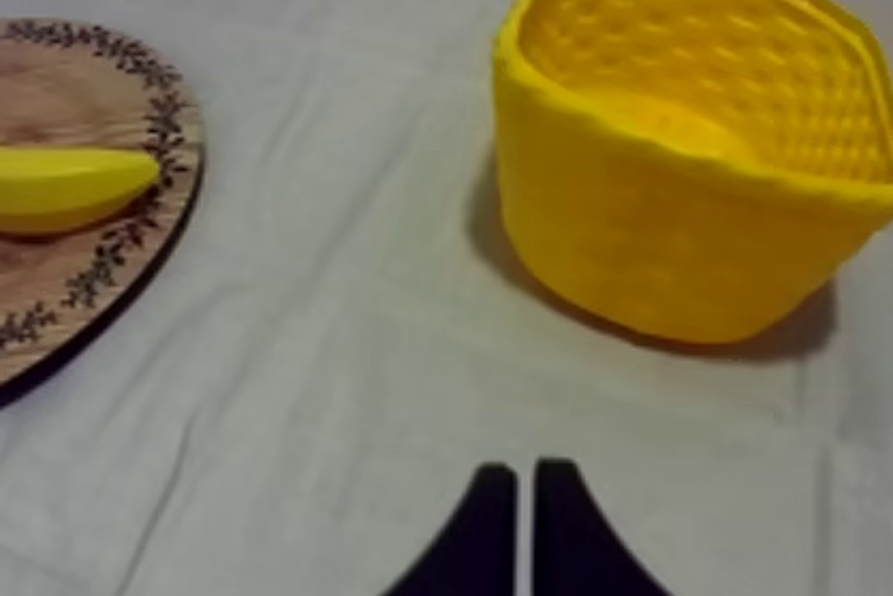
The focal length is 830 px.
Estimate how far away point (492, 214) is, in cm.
38.9
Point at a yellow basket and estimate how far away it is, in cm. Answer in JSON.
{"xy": [710, 161], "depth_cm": 27.3}
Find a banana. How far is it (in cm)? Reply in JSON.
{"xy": [22, 189], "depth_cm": 29.0}
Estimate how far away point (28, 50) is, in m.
0.388
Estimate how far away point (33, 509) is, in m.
0.241
